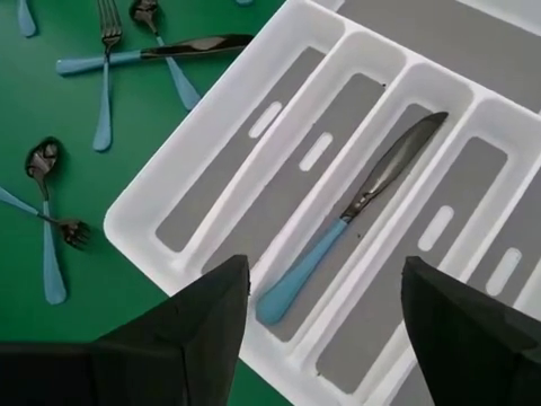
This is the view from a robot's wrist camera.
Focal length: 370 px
Input: Sideways, where's the thin teal handle at column 274, row 303 compared to the fingertips (cm)? A rough figure will do.
Output: left: 2 centimeters
Input: Where's the silvery metal fork at column 112, row 32 relative to the claw, left or right?
Output: left
Input: how far forward along the tool axis is the thin teal handle at column 274, row 303 relative to the finger tips
(in cm) A rough figure will do.
Output: ~14 centimeters
Input: How far ahead of the fingertips is the silvery metal fork at column 112, row 32, measured along the gripper's pointing direction (cm)? A rough figure will do.
Output: ~33 centimeters
